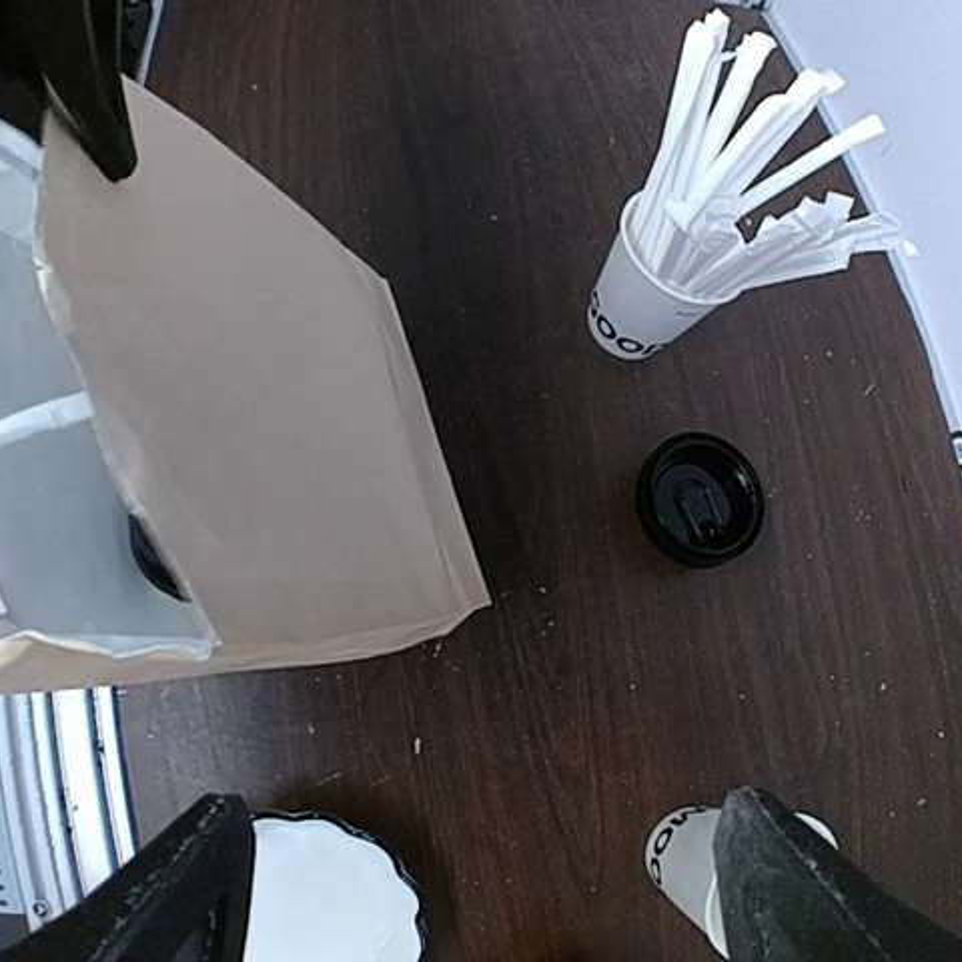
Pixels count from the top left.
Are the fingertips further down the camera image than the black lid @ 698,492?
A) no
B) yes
B
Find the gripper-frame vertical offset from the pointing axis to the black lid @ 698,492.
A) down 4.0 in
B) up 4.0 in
A
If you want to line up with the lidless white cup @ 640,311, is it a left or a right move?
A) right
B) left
A
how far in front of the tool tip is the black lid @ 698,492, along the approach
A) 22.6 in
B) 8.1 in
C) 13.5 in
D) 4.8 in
C
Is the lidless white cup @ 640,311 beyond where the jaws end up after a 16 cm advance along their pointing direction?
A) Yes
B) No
A
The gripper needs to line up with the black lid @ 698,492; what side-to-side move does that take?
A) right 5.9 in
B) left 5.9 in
A
